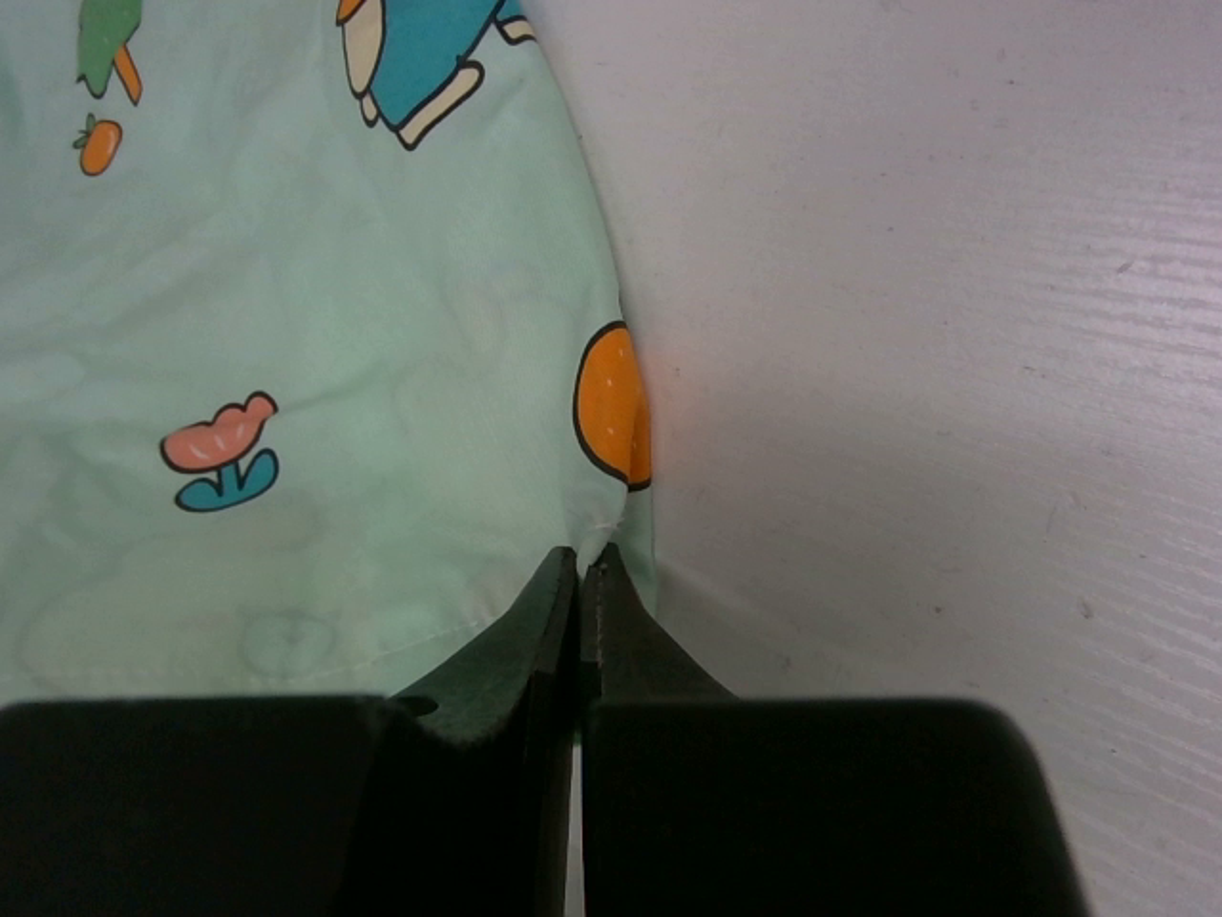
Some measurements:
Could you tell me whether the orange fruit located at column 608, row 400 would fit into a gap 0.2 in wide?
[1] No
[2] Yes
1
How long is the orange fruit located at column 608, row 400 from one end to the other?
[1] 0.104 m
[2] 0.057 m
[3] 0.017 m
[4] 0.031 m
4
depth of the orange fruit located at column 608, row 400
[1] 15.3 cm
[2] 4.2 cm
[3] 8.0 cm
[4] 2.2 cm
1
